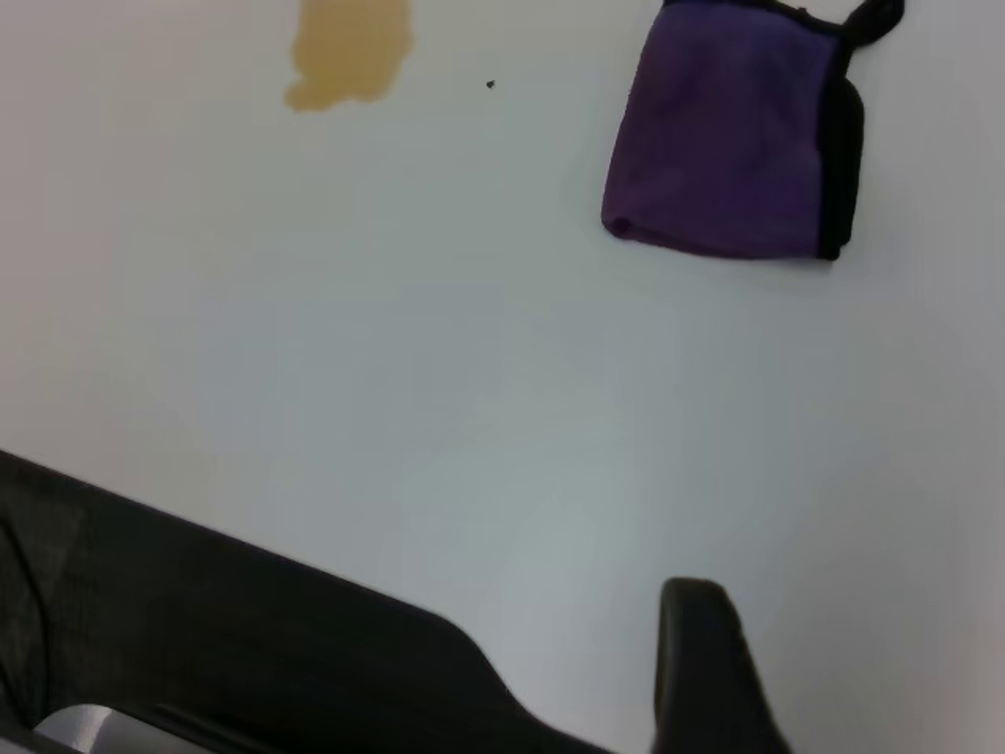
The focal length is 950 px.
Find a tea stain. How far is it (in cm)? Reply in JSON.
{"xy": [354, 43], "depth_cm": 48.6}
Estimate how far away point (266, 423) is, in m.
0.443
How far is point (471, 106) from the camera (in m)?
0.472
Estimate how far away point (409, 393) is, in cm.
44.0
